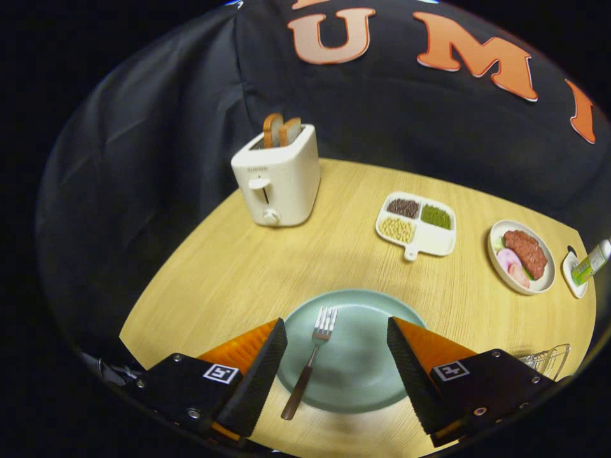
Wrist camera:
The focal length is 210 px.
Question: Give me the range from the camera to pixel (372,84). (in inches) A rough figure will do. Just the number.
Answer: 19

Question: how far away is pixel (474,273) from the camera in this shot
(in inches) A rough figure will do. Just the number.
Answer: 11

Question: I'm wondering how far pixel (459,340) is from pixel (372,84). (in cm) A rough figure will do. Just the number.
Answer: 77

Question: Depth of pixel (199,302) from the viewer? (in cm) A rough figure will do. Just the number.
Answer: 32

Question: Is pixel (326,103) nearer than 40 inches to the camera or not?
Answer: Yes.

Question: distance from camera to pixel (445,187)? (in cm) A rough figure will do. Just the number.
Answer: 50

